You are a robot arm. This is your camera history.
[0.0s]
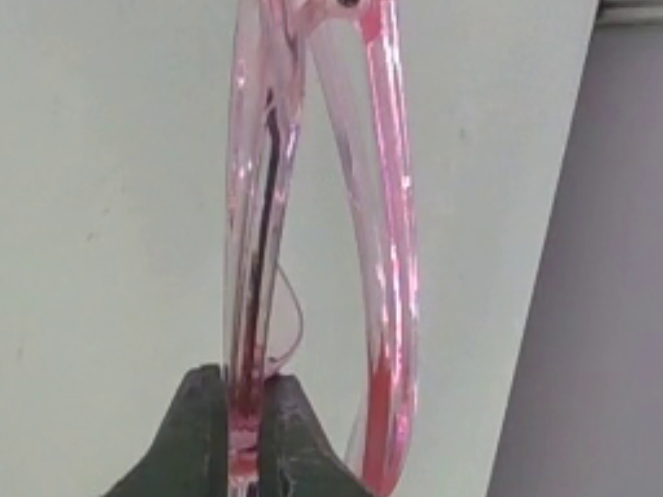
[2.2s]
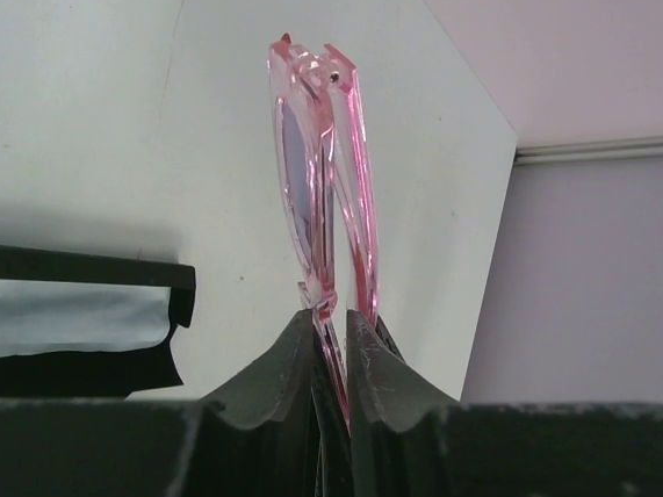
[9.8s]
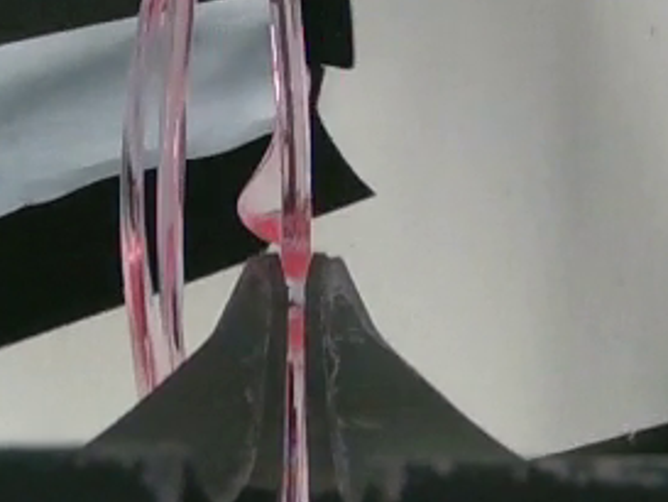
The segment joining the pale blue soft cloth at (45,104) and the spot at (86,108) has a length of 1.4 centimeters.
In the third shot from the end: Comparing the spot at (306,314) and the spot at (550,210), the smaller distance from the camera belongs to the spot at (306,314).
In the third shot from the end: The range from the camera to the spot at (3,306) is 43.3 centimeters.
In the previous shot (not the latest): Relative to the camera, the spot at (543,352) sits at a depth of 80.8 centimeters.
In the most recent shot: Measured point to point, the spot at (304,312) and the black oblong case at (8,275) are 19.4 centimeters apart.
